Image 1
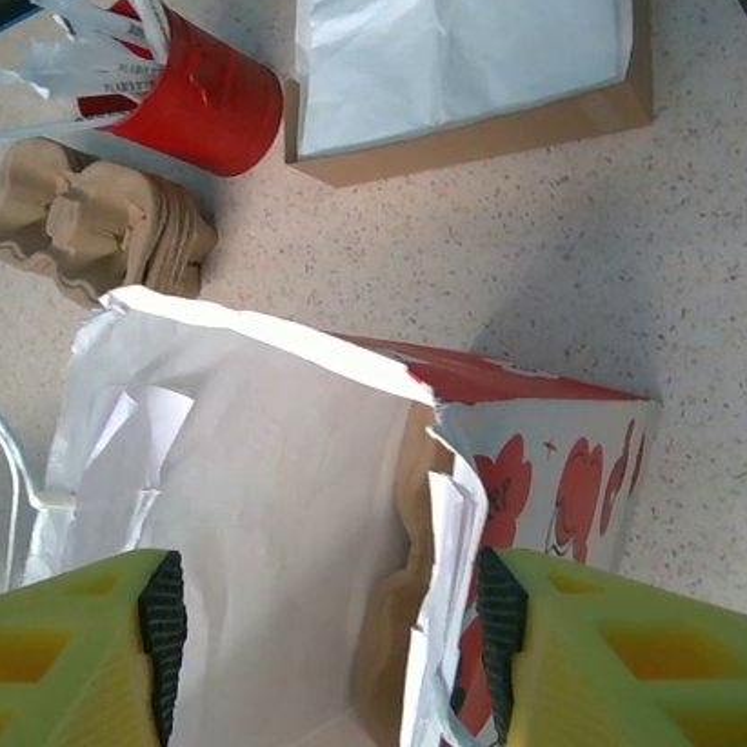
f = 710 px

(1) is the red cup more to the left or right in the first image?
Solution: Left.
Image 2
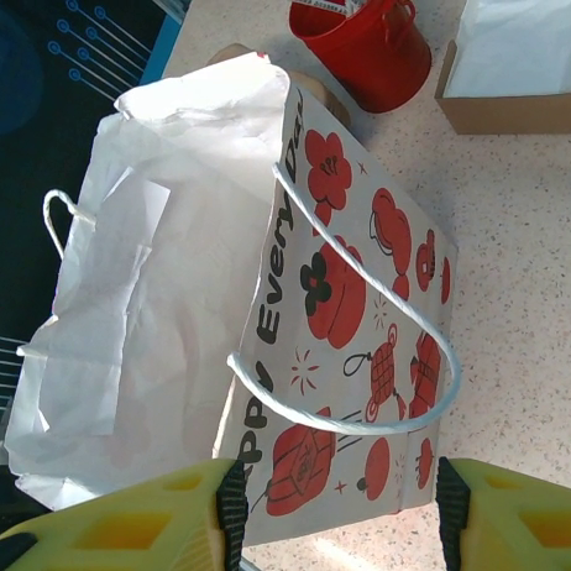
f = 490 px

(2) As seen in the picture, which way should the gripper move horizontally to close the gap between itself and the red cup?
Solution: Right.
